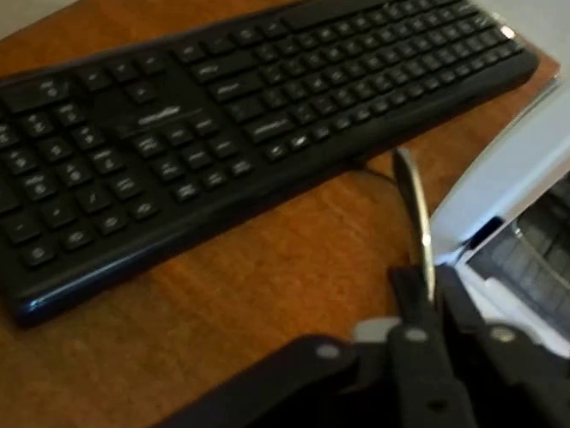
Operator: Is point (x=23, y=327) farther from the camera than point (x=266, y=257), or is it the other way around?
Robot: point (x=266, y=257)
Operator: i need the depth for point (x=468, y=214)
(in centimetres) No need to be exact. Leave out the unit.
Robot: 32
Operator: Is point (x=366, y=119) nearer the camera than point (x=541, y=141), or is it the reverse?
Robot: point (x=541, y=141)
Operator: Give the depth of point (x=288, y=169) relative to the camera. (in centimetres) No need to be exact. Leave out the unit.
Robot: 38
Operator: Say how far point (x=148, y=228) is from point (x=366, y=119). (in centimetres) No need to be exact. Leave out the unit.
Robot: 17
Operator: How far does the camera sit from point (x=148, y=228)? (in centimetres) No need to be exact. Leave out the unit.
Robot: 33
